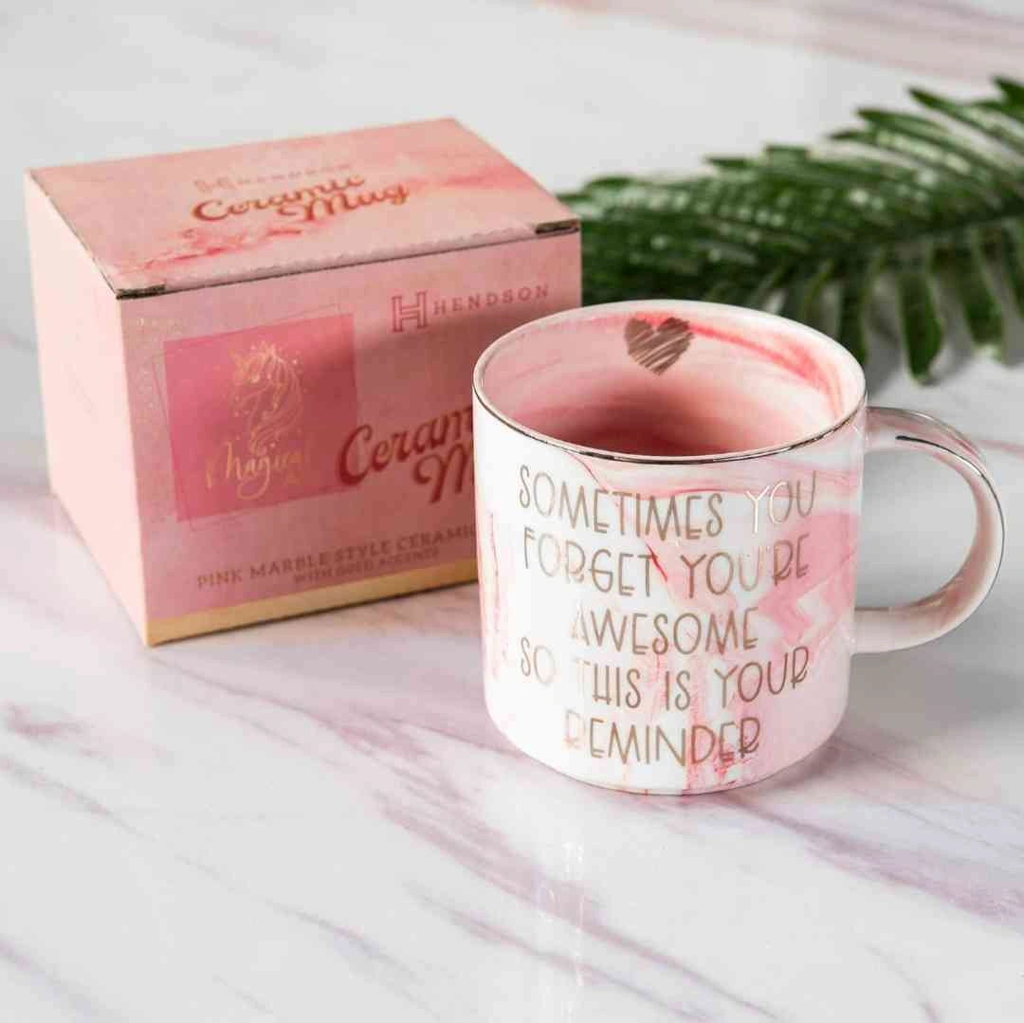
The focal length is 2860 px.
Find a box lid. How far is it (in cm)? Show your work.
Pixel: (295, 205)
Endpoints: (69, 221), (553, 196)
Apparent size = √((553 − 69)² + (221 − 196)²) = 485 px
Real size ≈ 12.0 cm
Distance from the camera = focal length × real size / apparent size = 2860 × 12.0 / 485 = 70.8 cm
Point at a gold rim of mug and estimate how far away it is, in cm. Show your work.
Pixel: (664, 459)
Endpoints: (473, 379), (867, 392)
Apparent size = √((867 − 473)² + (392 − 379)²) = 394 px
Real size ≈ 8.6 cm
Distance from the camera = focal length × real size / apparent size = 2860 × 8.6 / 394 = 62.4 cm
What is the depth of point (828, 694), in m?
0.66
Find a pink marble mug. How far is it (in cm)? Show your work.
Pixel: (686, 538)
Endpoints: (674, 789), (699, 305)
Apparent size = √((699 − 674)² + (789 − 305)²) = 485 px
Real size ≈ 10.9 cm
Distance from the camera = focal length × real size / apparent size = 2860 × 10.9 / 485 = 64.3 cm
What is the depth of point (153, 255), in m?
0.68
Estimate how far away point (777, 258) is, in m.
0.86
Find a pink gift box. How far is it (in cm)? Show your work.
Pixel: (281, 361)
Endpoints: (88, 541), (502, 156)
Apparent size = √((502 − 88)² + (541 − 156)²) = 565 px
Real size ≈ 14.0 cm
Distance from the camera = focal length × real size / apparent size = 2860 × 14.0 / 565 = 70.9 cm
